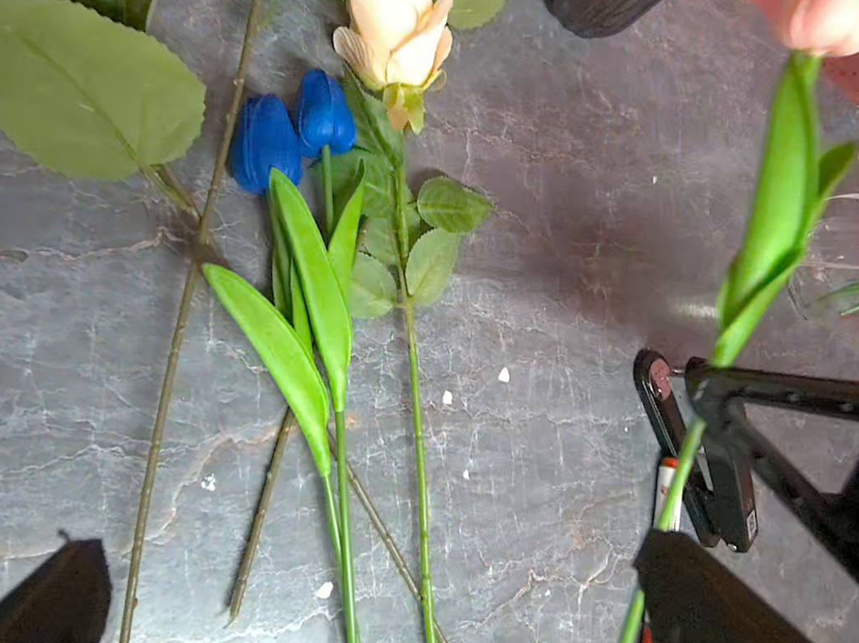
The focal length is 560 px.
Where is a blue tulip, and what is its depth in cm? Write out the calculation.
Pixel: (323, 106)
Edge pixels: (319, 70), (328, 146)
Size in the image = √((328 − 319)² + (146 − 70)²) = 77 px
Real size ≈ 3.8 cm
Distance from the camera = focal length × real size ÷ size in the image = 560 × 3.8 ÷ 77 = 27.6 cm
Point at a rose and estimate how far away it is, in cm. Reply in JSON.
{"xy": [395, 44], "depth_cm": 29.7}
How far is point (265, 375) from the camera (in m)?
0.279
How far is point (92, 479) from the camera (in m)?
0.232
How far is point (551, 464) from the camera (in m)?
0.371
